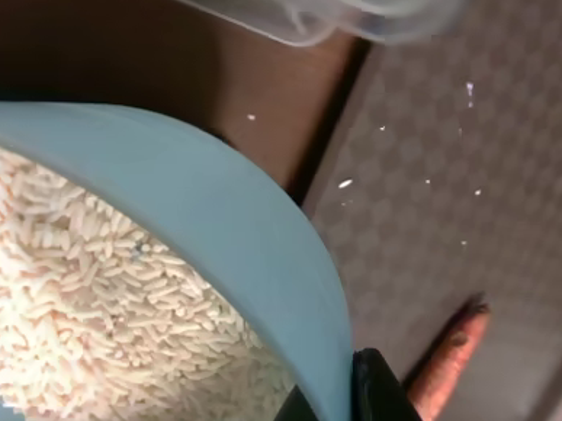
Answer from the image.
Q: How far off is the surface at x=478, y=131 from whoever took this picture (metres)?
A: 0.249 m
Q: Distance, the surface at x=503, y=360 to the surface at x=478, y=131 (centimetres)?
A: 18.8 cm
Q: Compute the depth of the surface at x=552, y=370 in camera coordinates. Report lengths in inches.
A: 14.4 in
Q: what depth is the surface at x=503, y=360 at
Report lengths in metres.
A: 0.336 m
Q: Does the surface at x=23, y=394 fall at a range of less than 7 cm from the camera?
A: no
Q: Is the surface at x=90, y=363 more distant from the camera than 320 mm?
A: no
